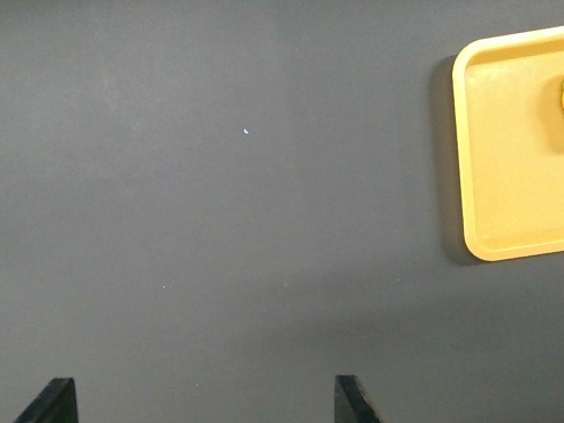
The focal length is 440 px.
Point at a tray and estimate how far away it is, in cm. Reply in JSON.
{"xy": [525, 165], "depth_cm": 55.0}
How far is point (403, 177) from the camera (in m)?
0.557
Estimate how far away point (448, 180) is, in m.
0.557
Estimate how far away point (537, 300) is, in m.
0.587
